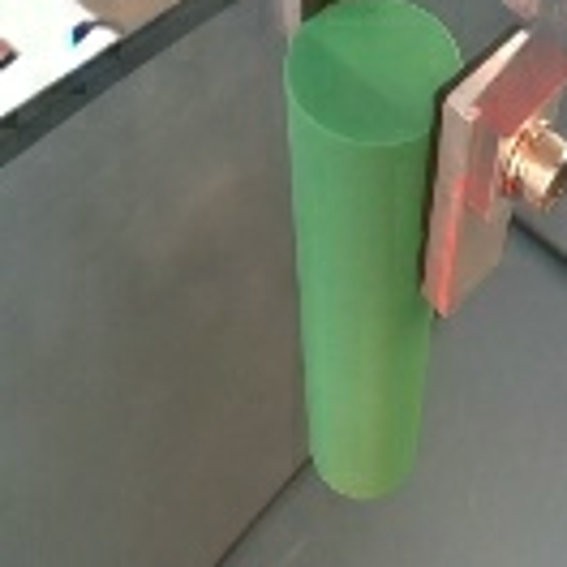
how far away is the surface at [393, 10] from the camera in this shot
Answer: 13.7 cm or so.
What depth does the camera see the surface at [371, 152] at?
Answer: It's about 11.8 cm away.
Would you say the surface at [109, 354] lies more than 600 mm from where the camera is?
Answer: no
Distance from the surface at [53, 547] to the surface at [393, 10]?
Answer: 30.8 cm or so.
